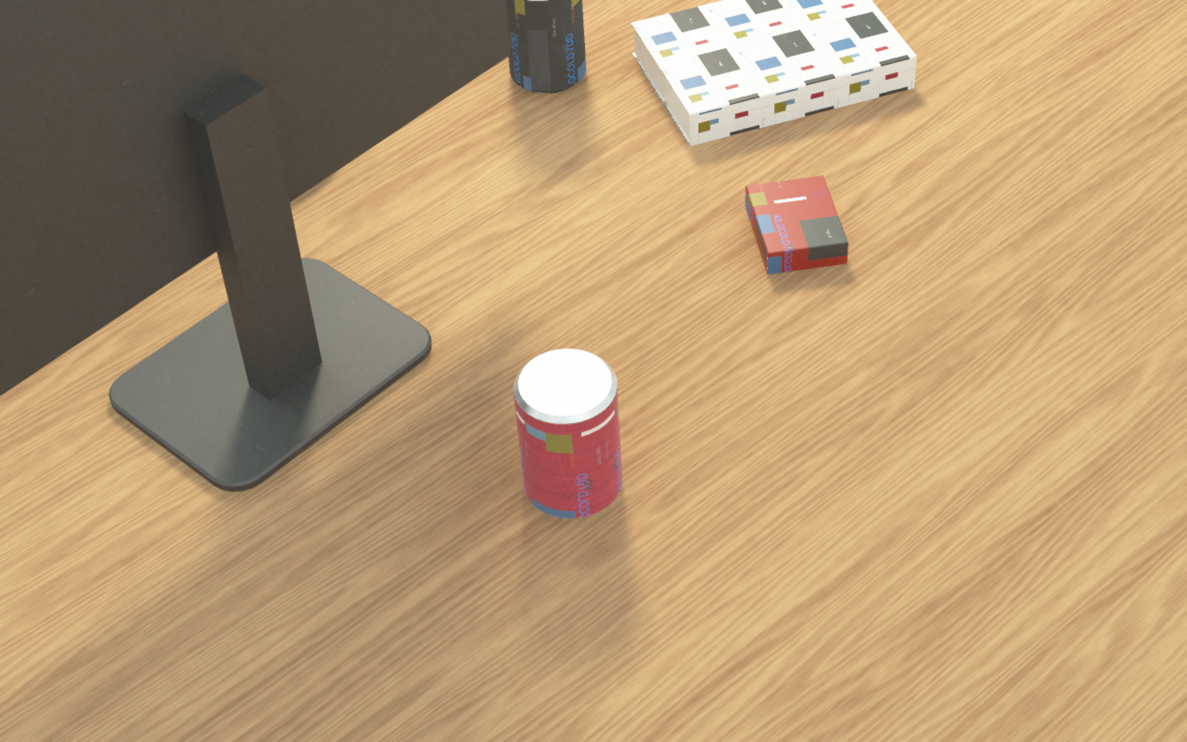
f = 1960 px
Q1. which of the monitor seen at [203, 171] and pixel [809, 79] does the camera see from farther away
A1. pixel [809, 79]

Q2. The book seen at [769, 61] or the can seen at [568, 433], which one's closer?
A2. the can

Q3. What's the distance from my viewpoint to the box seen at [796, 224]? [metres] No need to be exact.
A3. 1.6 m

Q4. I want to know how far pixel [247, 418] is from the camera. [metres] No need to be exact.
A4. 1.5 m

Q5. Which lies at a shorter distance from the camera: pixel [1096, 36] or pixel [176, 275]?
A5. pixel [176, 275]

Q6. In this picture, how far from the camera is pixel [764, 209]? [metres] No need to be exact.
A6. 1.6 m

Q7. Along the viewing direction, how far away is pixel [578, 616]? [metres] No need to be exact.
A7. 1.4 m

Q8. depth of pixel [849, 209]
[metres] No need to be exact.
A8. 1.7 m

